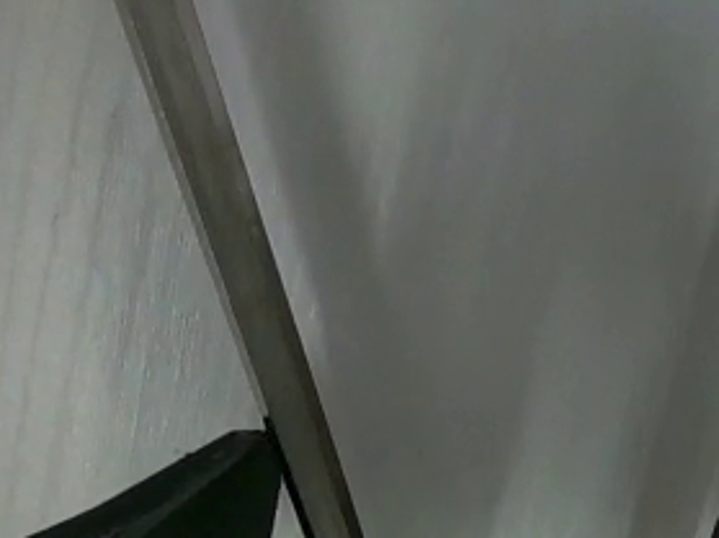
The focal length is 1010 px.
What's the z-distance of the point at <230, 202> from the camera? 15.1 centimeters
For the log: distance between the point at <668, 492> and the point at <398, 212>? 6.0 centimeters
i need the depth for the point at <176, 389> 15.8 centimeters
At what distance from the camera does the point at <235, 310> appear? 15.4 centimeters
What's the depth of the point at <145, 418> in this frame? 16.0 centimeters
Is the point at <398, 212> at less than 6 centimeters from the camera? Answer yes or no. No
